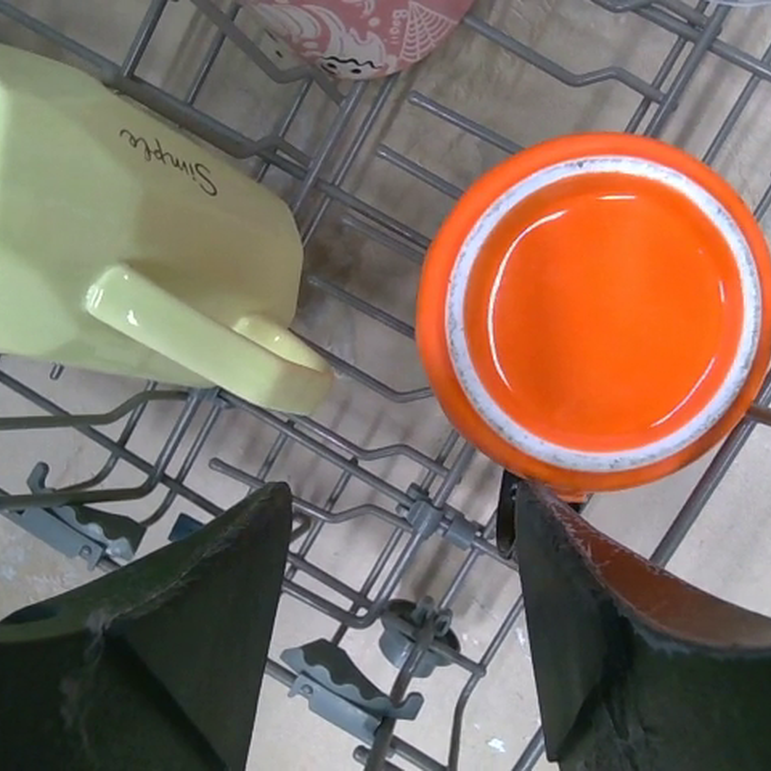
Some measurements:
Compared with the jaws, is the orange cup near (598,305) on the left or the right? right
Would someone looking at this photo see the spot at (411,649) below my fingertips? yes
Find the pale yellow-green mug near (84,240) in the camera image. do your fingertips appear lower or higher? lower
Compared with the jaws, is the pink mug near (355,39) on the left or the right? left
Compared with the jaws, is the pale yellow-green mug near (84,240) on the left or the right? left
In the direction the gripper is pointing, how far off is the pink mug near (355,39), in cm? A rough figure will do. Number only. 13
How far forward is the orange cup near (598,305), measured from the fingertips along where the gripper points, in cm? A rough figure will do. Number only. 3
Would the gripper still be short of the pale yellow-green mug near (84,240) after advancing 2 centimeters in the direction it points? yes
